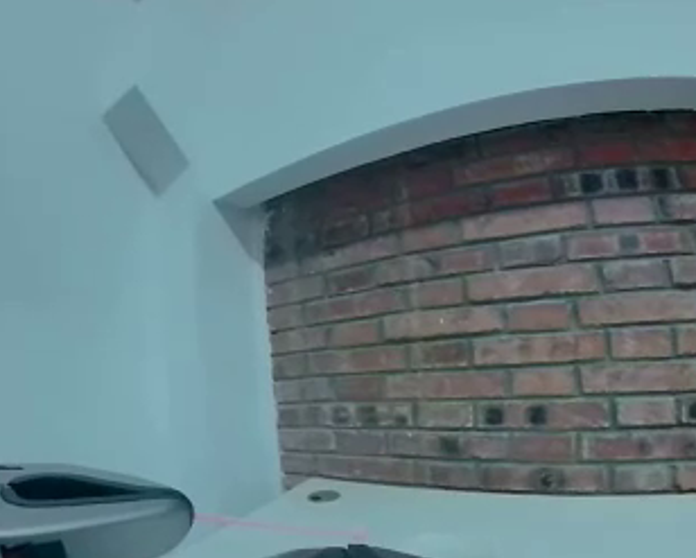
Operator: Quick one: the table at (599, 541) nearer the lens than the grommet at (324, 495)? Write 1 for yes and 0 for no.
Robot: 1
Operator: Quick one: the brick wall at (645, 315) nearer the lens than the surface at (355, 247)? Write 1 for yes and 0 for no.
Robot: 1
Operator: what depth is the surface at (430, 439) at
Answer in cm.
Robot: 59.2 cm
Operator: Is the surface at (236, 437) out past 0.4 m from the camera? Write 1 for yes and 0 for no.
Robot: 1
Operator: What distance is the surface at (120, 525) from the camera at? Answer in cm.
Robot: 9.9 cm
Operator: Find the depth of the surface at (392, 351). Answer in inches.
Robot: 26.4 in
